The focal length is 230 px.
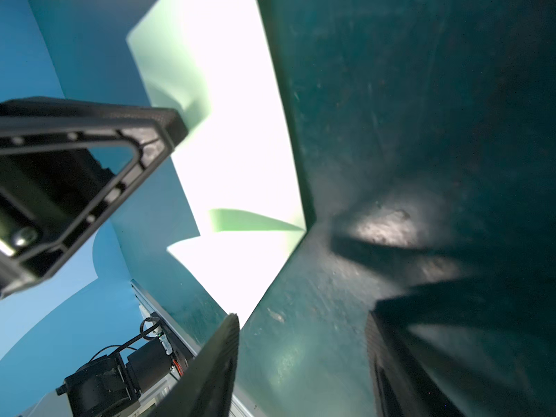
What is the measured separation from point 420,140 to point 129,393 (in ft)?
1.639

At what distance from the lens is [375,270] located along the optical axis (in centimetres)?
8.8

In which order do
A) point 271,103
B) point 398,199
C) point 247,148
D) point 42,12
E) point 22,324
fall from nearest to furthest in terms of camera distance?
point 398,199
point 271,103
point 247,148
point 42,12
point 22,324

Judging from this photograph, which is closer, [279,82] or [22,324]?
[279,82]

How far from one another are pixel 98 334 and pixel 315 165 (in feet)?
2.630

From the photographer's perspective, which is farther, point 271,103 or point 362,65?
point 271,103

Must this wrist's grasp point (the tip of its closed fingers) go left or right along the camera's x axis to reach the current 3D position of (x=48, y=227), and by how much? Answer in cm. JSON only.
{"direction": "left", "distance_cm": 10.2}

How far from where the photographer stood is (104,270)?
0.647m

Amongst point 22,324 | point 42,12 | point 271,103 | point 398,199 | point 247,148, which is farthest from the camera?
point 22,324

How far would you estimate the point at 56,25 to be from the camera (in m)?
0.396

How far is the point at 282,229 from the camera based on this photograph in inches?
4.73

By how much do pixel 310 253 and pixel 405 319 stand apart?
0.148 ft

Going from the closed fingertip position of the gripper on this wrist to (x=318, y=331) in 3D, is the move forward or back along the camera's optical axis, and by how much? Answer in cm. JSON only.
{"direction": "forward", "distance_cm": 3.0}

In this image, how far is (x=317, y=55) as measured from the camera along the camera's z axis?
0.251 feet

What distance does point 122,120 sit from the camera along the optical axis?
0.098 metres

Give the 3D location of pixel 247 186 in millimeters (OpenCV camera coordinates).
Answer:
(-15, -12, 128)

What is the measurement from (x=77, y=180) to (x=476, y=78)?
14.8 cm

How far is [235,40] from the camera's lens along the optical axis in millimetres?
97

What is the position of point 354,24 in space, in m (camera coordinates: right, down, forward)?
(0.023, -0.052, 0.065)

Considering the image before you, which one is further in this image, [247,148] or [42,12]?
[42,12]

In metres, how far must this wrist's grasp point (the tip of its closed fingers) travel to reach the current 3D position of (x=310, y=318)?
0.034

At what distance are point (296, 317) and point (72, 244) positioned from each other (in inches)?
4.51

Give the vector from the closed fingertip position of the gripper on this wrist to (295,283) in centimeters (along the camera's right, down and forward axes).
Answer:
(0.3, -0.7, 3.1)

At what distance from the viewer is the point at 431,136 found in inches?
2.36

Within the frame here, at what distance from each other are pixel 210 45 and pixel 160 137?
0.047m

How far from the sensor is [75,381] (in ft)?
1.242

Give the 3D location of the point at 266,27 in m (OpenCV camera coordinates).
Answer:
(-0.004, -0.065, 0.086)
